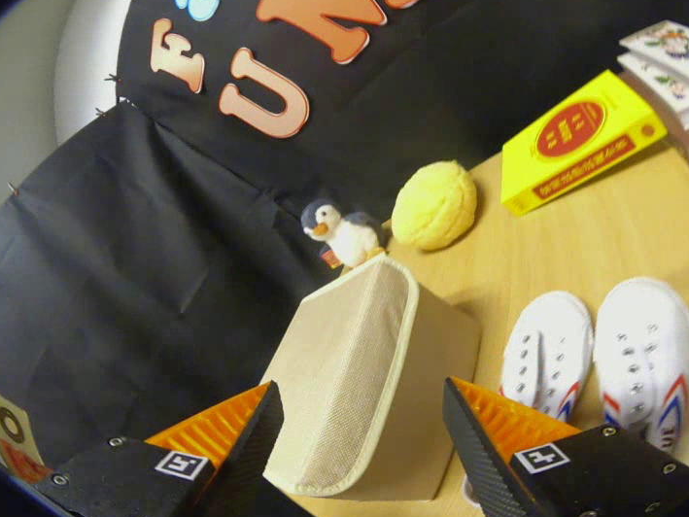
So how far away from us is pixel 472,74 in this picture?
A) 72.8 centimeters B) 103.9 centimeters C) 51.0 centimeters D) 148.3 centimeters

C)

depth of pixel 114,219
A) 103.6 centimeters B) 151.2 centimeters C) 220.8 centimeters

A)

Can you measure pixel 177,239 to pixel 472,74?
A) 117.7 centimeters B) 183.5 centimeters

A)

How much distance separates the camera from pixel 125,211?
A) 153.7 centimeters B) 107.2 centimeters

B)

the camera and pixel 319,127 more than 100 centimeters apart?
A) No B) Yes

A)

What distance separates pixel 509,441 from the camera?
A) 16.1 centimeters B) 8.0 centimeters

B)

